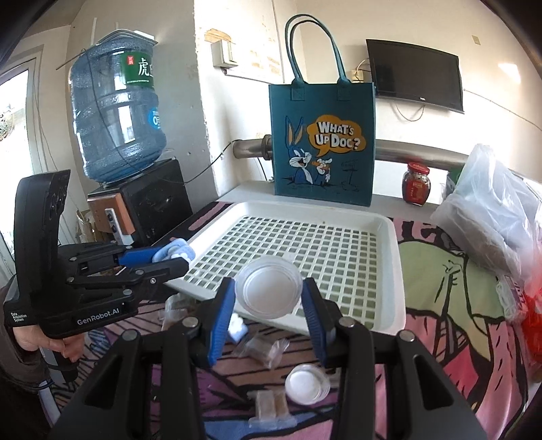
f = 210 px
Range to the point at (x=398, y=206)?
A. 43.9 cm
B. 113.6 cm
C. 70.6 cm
A
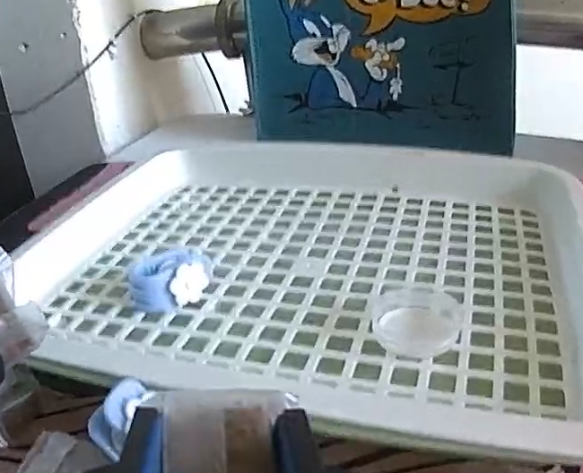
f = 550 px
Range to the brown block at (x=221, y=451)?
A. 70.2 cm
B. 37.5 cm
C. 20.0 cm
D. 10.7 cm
D
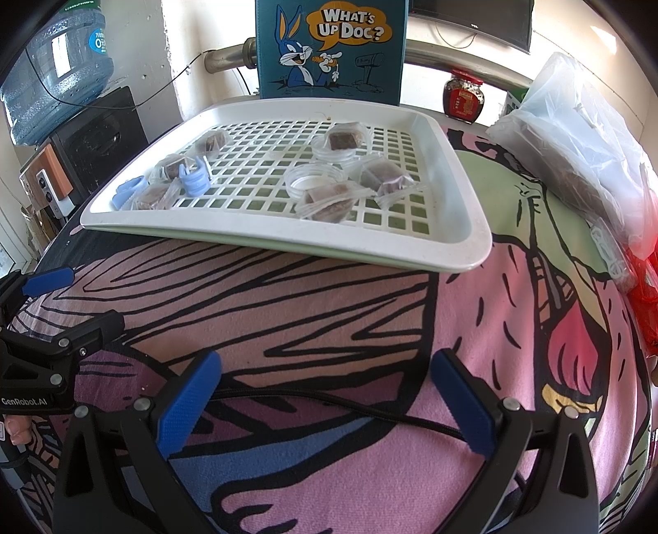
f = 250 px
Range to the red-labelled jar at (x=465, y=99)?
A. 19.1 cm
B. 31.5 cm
B
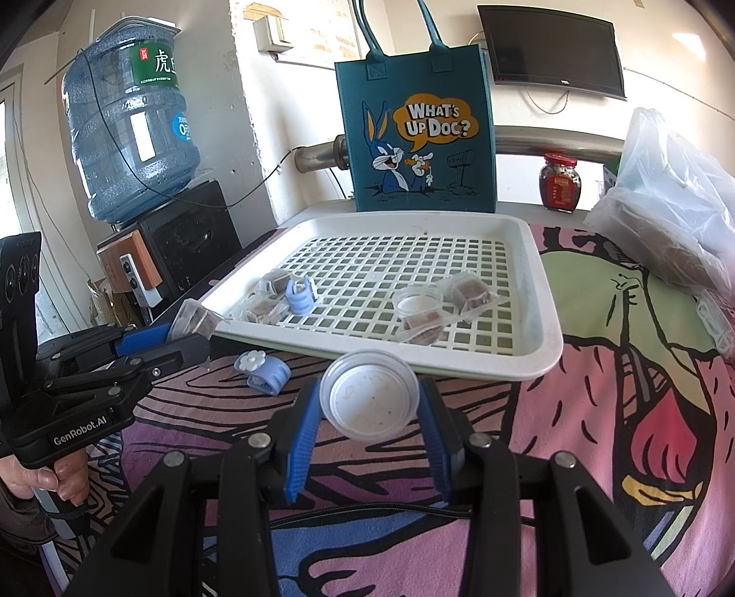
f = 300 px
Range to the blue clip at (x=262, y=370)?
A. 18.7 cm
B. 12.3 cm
A
